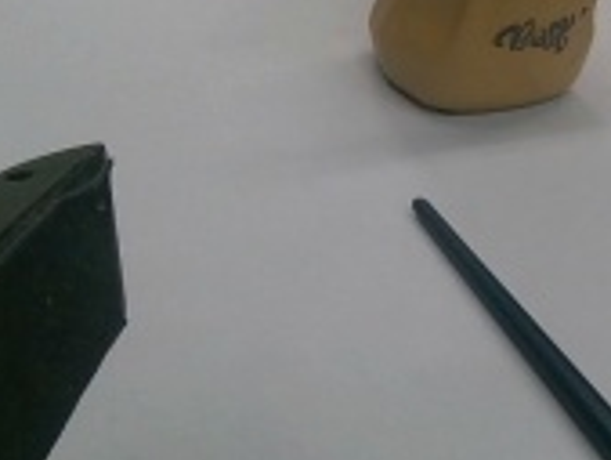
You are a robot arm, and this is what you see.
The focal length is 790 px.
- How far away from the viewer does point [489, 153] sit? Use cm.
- about 26.1 cm
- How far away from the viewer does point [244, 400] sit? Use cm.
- about 18.0 cm
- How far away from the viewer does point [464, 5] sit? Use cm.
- about 25.2 cm
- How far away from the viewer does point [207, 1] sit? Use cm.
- about 34.1 cm
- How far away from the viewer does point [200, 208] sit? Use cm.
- about 23.1 cm
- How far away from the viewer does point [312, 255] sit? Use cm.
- about 21.8 cm
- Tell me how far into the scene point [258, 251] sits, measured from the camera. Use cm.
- about 21.8 cm
